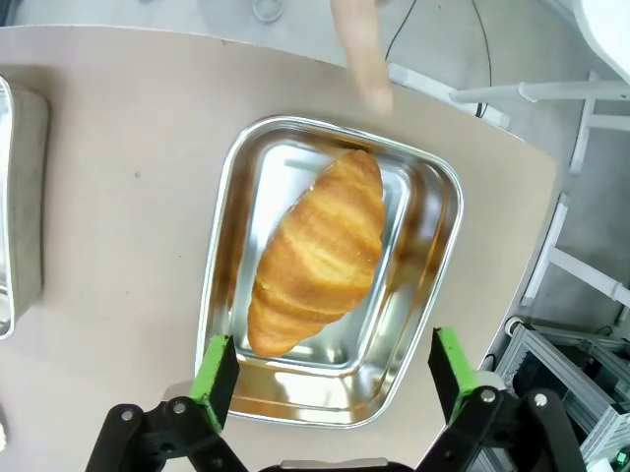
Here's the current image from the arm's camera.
**Question:** What is the direct line distance between the point at (57, 196) and the point at (280, 304) (centimeters)?
**Answer:** My estimate is 17.9 centimeters.

**Question:** What is the direct line distance between the container near (228, 187) and the bread near (317, 251) (centimeters)?
**Answer:** My estimate is 5.7 centimeters.

**Question:** What is the direct line distance between the point at (180, 237) and the point at (168, 420) (centimeters)?
**Answer:** My estimate is 15.5 centimeters.

**Question:** What is the direct line distance between the point at (119, 205) and the point at (526, 56) (centimeters)?
**Answer:** My estimate is 139.0 centimeters.

